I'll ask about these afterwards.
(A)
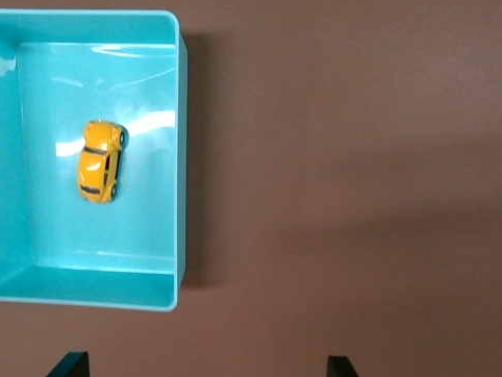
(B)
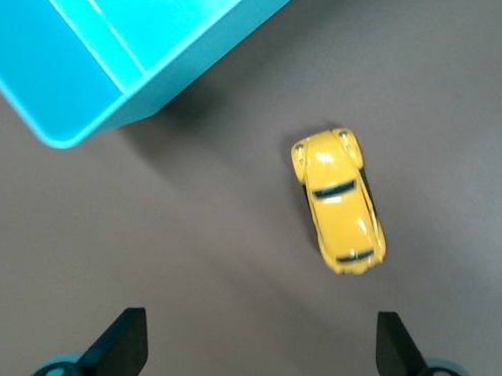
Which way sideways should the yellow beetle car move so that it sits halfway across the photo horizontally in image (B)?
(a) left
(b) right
a
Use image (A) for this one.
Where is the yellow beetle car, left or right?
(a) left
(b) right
a
